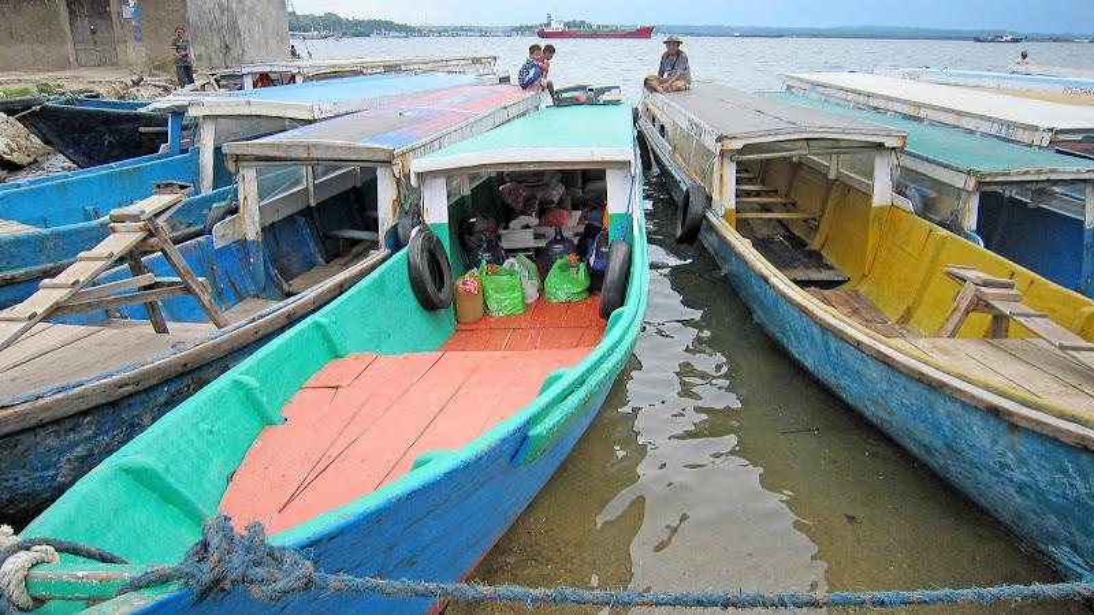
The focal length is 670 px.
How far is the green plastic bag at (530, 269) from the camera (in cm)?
657.8
